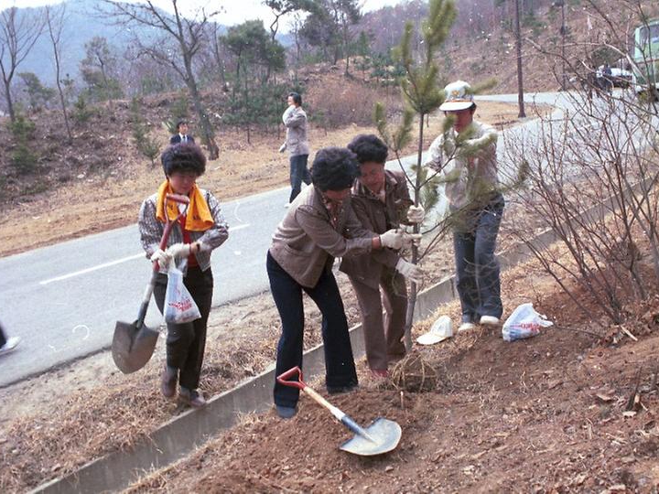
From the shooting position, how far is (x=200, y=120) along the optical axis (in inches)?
775

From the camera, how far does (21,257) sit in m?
8.34

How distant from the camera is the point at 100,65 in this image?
30594mm

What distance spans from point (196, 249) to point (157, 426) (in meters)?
1.08

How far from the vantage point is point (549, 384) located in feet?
10.3

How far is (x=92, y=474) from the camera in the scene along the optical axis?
342 centimetres

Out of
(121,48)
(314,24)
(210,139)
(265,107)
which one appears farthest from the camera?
(121,48)

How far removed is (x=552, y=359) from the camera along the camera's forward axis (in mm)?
3518

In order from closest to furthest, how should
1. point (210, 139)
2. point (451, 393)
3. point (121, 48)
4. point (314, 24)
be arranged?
point (451, 393), point (210, 139), point (314, 24), point (121, 48)

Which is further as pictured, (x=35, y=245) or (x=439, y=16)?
(x=35, y=245)

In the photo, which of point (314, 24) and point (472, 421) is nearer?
point (472, 421)

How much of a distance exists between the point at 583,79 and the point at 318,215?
1594mm

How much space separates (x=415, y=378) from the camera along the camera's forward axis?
3432 millimetres

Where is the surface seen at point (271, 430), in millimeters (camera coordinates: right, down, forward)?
(-308, 973, 3378)

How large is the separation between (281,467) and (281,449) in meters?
0.16

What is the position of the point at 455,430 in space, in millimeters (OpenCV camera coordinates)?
(581, 847, 2940)

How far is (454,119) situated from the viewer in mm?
3469

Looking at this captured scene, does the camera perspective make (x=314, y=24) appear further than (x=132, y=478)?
Yes

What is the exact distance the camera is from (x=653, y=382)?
8.62 feet

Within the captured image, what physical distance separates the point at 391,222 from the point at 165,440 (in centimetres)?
181

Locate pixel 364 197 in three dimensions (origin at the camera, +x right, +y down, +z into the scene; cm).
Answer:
(19, -28, 351)

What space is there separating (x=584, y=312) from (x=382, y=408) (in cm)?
158

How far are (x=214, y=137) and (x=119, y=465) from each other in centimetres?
1791
